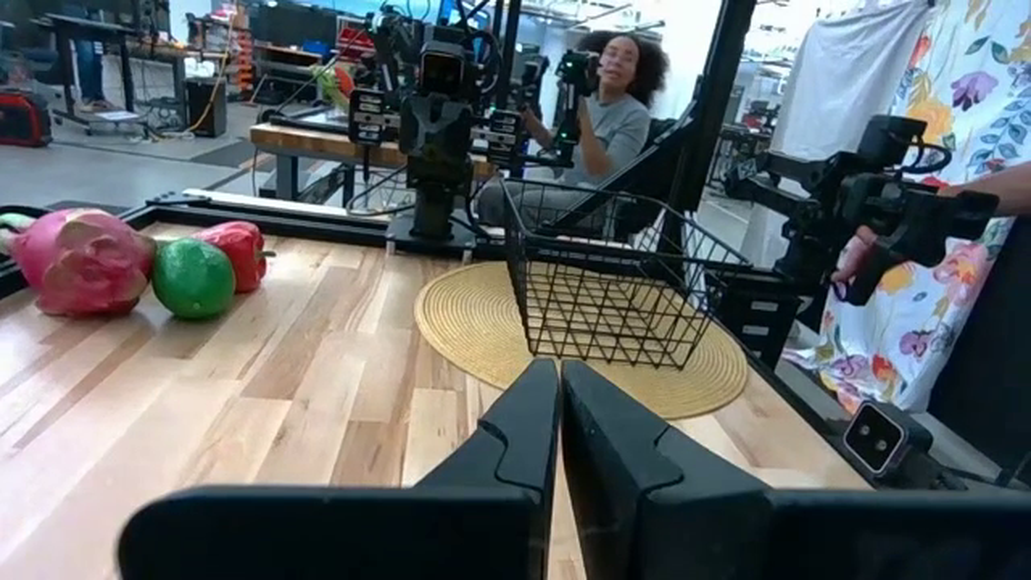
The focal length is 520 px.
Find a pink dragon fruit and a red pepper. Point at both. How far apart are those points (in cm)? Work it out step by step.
Pink dragon fruit: at (84, 256), depth ≈ 41.2 cm
Red pepper: at (234, 236), depth ≈ 52.0 cm
Gap in the image plane ≈ 6.8 cm
Depth gap = 52.0 - 41.2 = 10.8 cm
Total distance = √(gap in the image plane² + depth gap²) = √(6.8² + 10.8²) = 12.8 cm
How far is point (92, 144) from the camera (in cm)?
431.0
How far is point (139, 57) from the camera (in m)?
4.614
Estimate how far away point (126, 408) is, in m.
0.353
